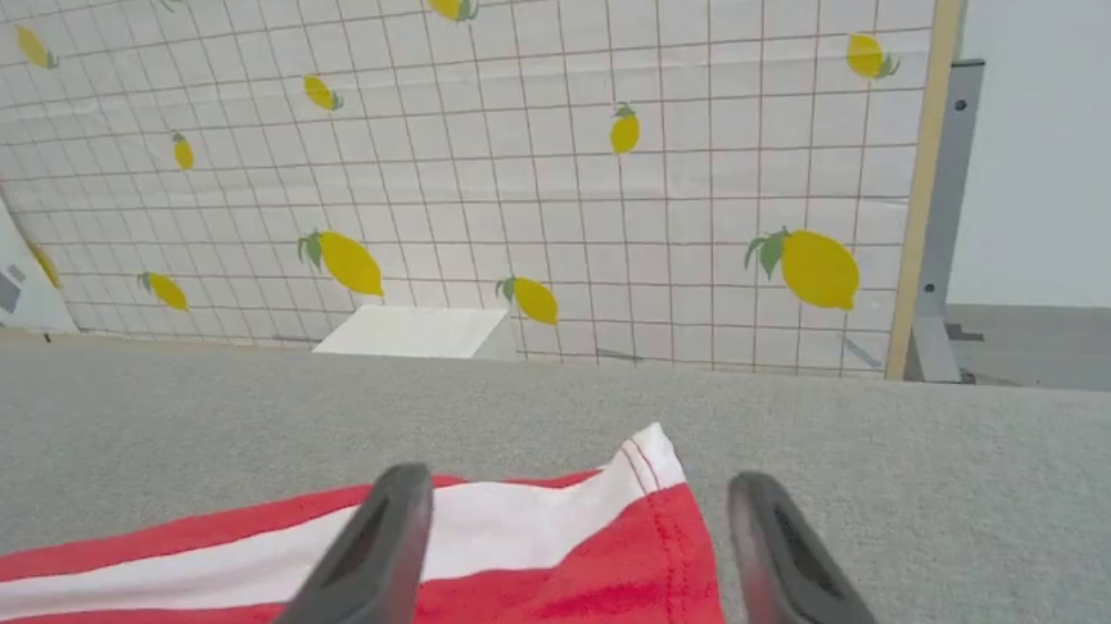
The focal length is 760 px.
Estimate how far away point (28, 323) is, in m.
1.255
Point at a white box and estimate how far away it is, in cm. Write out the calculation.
Position in the image: (410, 329)
Edges: (334, 331), (515, 333)
Apparent size = sqrt((515 - 334)^2 + (333 - 331)^2) = 181 px
Actual size ≈ 23.6 cm
Depth = focal length * actual size / apparent size = 760 * 23.6 / 181 = 99.1 cm
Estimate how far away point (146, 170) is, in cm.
99.6
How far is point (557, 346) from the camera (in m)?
0.927
